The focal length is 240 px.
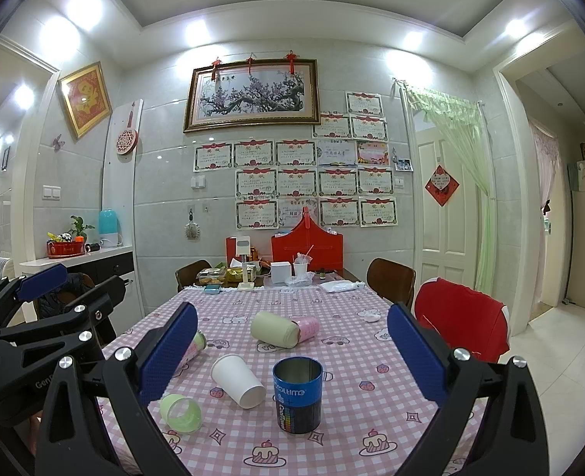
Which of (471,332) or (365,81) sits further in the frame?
(365,81)

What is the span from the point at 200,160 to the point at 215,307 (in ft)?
3.656

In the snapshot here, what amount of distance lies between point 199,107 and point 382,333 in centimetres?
175.9

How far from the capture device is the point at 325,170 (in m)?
1.532

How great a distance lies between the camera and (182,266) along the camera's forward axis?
5.095ft

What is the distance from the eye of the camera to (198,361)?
456 mm

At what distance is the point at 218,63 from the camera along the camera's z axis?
4.674 feet

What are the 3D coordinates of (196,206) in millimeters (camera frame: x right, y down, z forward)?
(-652, -213, 1527)

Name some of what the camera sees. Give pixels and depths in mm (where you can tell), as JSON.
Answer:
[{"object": "small green cup", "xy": [182, 409], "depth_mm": 261}, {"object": "red-covered chair", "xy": [461, 324], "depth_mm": 560}, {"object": "red bag", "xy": [304, 248]}, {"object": "pale green cup", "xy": [274, 329], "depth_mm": 522}, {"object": "dark blue metal cup", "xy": [297, 394], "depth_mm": 249}, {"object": "white paper cup", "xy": [238, 380], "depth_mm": 328}]

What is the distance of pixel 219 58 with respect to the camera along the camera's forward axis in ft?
4.737

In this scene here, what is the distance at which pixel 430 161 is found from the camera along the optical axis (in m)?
2.146

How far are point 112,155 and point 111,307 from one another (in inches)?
79.14

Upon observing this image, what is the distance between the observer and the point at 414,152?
1534 millimetres

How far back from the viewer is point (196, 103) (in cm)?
146.1

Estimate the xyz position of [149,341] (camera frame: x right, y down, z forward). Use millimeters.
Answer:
(-56, 41, 75)

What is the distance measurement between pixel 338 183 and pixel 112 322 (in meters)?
1.791
